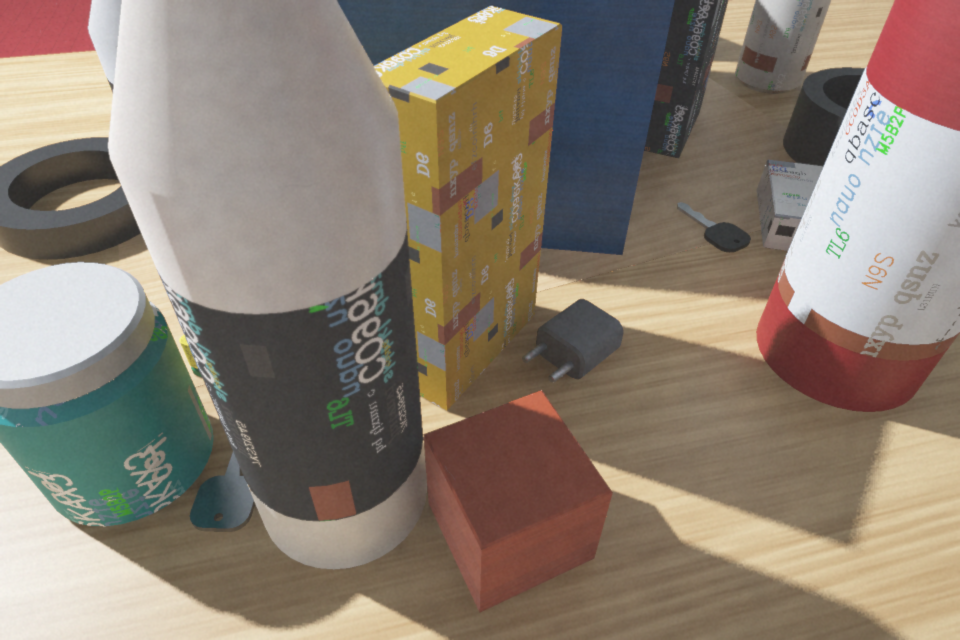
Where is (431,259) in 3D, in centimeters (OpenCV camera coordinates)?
(-2.0, -2.5, 27.9)

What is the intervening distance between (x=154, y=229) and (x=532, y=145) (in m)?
0.180

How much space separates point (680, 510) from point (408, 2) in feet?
0.940

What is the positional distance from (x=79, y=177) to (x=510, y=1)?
0.352m

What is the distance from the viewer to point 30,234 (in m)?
0.416

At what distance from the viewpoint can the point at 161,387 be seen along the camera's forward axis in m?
0.270

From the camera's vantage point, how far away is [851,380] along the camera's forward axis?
1.103 ft

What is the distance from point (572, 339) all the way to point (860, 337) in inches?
5.40

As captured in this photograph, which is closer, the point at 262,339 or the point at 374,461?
the point at 262,339

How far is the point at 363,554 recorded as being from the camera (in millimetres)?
280

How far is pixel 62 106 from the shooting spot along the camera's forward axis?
582 millimetres

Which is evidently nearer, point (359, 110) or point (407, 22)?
point (359, 110)

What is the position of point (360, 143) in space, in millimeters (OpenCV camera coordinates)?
(-30, -44, 166)

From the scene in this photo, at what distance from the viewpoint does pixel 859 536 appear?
298mm

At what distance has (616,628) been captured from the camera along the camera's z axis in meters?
0.268

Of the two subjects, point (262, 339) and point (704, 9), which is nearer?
point (262, 339)

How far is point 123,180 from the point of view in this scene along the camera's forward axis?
0.165 meters
